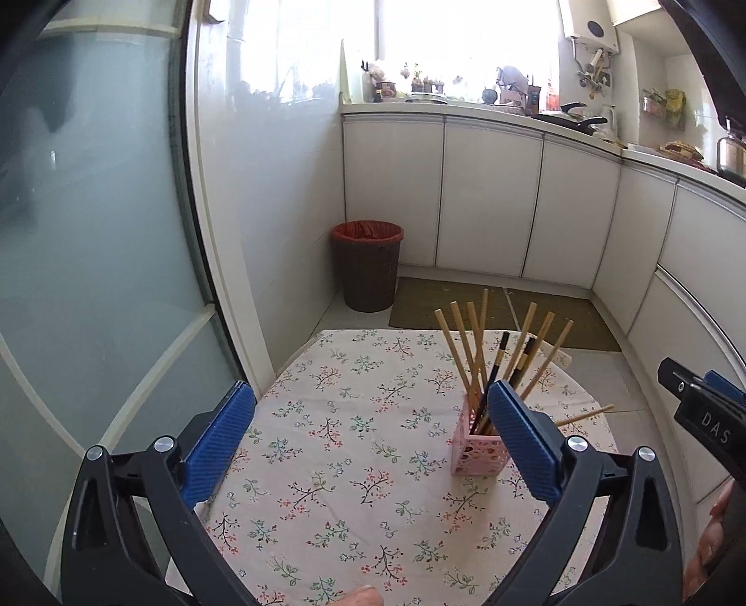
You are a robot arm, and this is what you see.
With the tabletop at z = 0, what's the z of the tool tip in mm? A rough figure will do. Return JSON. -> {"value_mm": 275}
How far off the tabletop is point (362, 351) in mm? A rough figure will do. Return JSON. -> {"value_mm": 0}
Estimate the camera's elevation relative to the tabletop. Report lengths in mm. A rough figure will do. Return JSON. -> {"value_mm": 375}
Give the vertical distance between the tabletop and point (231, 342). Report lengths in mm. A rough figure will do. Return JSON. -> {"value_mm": 122}
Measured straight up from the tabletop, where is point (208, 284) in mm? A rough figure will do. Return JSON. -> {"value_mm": 218}
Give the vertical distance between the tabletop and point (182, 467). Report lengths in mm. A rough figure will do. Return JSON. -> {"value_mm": 304}
